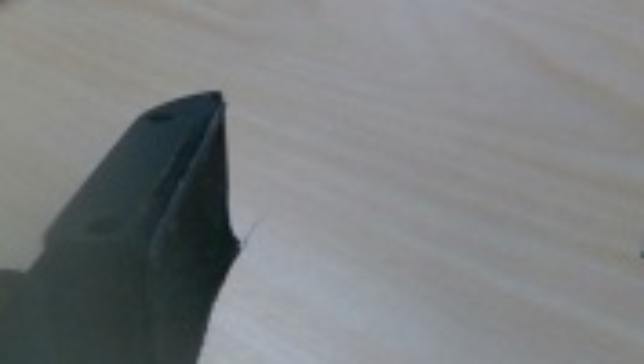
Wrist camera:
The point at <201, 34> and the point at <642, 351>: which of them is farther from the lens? The point at <201, 34>, by depth.
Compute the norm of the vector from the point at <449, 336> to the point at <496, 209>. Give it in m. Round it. Around 0.03 m.
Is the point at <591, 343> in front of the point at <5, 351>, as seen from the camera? no
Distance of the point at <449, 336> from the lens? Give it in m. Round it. The depth is 0.16 m.
